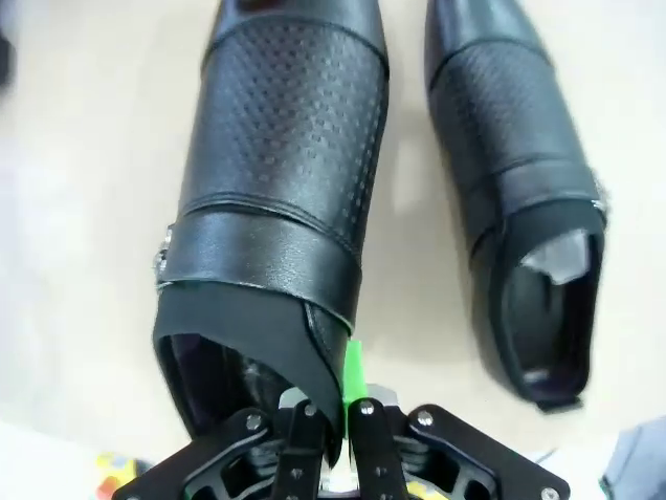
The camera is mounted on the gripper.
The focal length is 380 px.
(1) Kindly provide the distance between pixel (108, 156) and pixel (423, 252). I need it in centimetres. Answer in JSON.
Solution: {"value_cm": 24.3}
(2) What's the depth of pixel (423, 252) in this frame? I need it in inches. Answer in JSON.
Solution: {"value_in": 9.8}
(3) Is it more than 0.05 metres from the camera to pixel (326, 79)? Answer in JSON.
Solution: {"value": true}
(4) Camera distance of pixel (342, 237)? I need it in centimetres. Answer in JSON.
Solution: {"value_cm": 11.5}
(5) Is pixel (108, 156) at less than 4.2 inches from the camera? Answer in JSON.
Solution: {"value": false}
